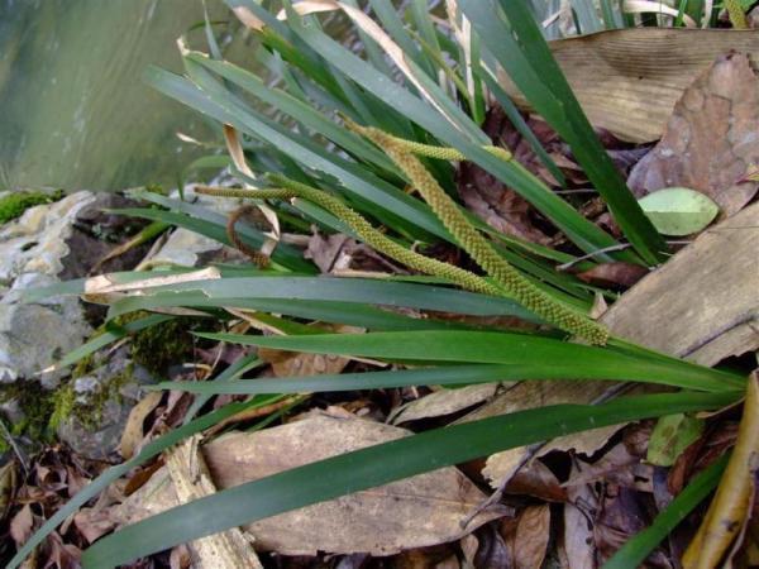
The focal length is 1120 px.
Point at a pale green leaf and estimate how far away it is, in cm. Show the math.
Location: (679, 210)
Edge pixels: (640, 206), (717, 213)
Size in the image = √((717 − 640)² + (213 − 206)²) = 77 px
Real size ≈ 4.5 cm
Depth = focal length × real size / size in the image = 1120 × 4.5 / 77 = 65.5 cm
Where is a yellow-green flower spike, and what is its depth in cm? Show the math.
Location: (362, 230)
Edge pixels: (197, 187), (499, 291)
Size in the image = √((499 − 197)² + (291 − 187)²) = 319 px
Real size ≈ 17.1 cm
Depth = focal length × real size / size in the image = 1120 × 17.1 / 319 = 60.0 cm
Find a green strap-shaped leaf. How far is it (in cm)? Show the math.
Location: (499, 353)
Edge pixels: (199, 334), (741, 379)
Size in the image = √((741 − 199)² + (379 − 334)²) = 544 px
Real size ≈ 26.6 cm
Depth = focal length × real size / size in the image = 1120 × 26.6 / 544 = 54.8 cm
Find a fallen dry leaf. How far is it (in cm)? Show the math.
Location: (339, 516)
Edge pixels: (161, 471), (499, 512)
Size in the image = √((499 − 161)² + (512 − 471)²) = 340 px
Real size ≈ 20.1 cm
Depth = focal length × real size / size in the image = 1120 × 20.1 / 340 = 66.2 cm
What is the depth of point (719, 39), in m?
0.669
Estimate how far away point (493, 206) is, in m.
0.751
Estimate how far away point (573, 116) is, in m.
0.635
